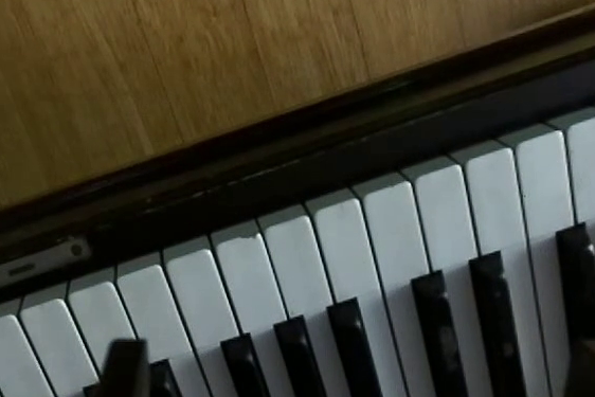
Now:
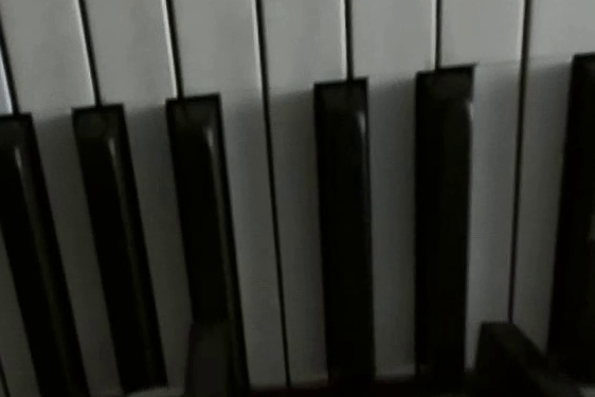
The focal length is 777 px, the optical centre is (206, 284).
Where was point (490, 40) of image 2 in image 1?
[169, 345]
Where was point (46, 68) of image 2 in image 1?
out of view
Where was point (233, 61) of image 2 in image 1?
[31, 387]
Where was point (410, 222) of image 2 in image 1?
out of view
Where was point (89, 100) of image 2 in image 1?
out of view
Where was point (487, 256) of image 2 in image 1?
out of view
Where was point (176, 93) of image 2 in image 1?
out of view
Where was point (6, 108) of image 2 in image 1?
out of view
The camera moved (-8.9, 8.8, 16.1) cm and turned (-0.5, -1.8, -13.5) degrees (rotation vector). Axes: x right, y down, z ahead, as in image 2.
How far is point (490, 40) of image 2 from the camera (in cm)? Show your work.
In image 1: (169, 345)
Lens distortion: small
Without the rotation = (169, 345) rotated by (0.5, 1.8, 13.5) degrees = (181, 331)
Parallax in x = 181 - 490 = -309 px
Pixels from centre = 181 - 206 = -25 px
Depth = (focal length · move right - pixels from centre · move ahead) / parallax = (777 · (-8.9) - (-25) · 16.1) / (-309) = (-6915.3 - (-402.5)) / (-309) = -6512.8 / (-309) = 21.1 cm
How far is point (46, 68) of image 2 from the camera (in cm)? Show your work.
In image 1: out of view, so can't triangulate
Depth ≈ 21.8 cm
